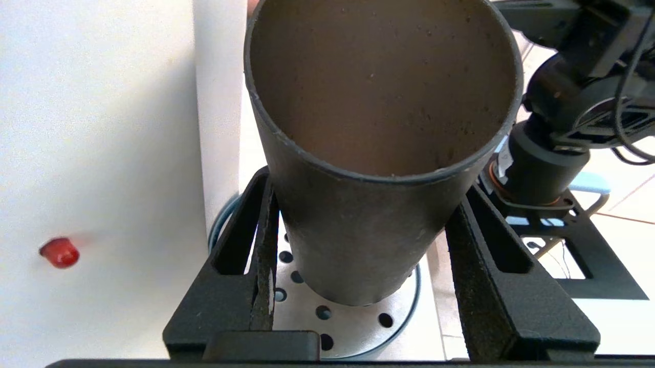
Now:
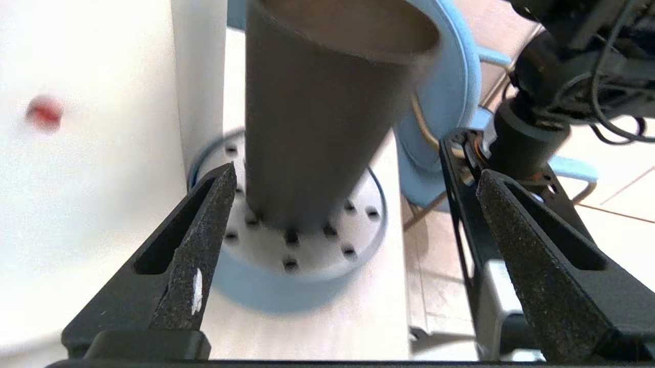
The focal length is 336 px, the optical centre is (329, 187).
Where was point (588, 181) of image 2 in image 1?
[601, 193]
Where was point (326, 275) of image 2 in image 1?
[368, 355]
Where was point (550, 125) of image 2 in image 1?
[569, 150]
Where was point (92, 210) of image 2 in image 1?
[114, 324]
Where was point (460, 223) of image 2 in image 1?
hidden
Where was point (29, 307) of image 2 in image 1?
out of view
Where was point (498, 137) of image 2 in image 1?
[513, 162]
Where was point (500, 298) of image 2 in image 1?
hidden
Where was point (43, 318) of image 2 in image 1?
out of view
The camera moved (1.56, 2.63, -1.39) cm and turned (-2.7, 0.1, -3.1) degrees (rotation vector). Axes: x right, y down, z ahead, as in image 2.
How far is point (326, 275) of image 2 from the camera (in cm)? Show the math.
Same point in image 1: (368, 355)
Lens distortion: small
Corrected for the turn = (368, 355) rotated by (2.7, -0.1, 3.1) degrees = (358, 337)
Disparity in y = 337 − 275 = 62 px
Pixels from centre = 337 − 187 = 150 px
Depth = (focal length × move down − pixels from centre × move ahead) / disparity = (336 × 2.63 − 150 × (-1.39)) / 62 = (883.68 − (-208.5)) / 62 = 1092.18 / 62 = 17.6 cm
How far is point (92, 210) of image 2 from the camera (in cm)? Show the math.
Same point in image 1: (114, 324)
Lens distortion: small
Corrected for the turn = (114, 324) rotated by (2.7, -0.1, 3.1) degrees = (110, 294)
Disparity in y = 294 − 210 = 84 px
Pixels from centre = 294 − 187 = 107 px
Depth = (focal length × move down − pixels from centre × move ahead) / disparity = (336 × 2.63 − 107 × (-1.39)) / 84 = (883.68 − (-148.73)) / 84 = 1032.41 / 84 = 12.3 cm
